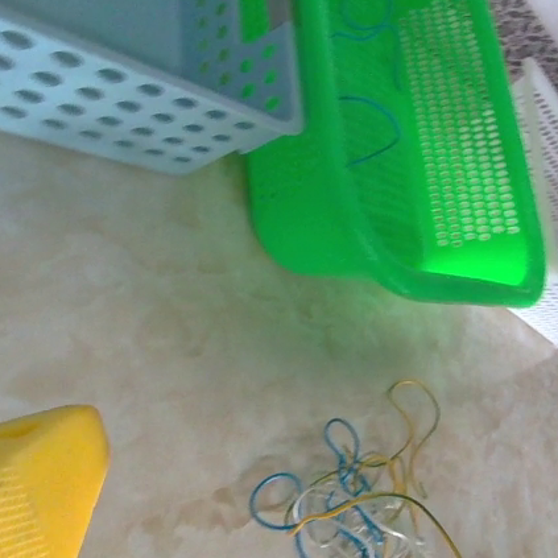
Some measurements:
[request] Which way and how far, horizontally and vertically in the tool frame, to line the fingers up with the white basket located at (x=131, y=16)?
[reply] left: 12.5 cm, up: 6.1 cm
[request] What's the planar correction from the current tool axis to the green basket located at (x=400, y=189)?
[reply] right: 3.3 cm, down: 8.2 cm
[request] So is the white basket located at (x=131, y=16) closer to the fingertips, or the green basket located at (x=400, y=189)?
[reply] the white basket
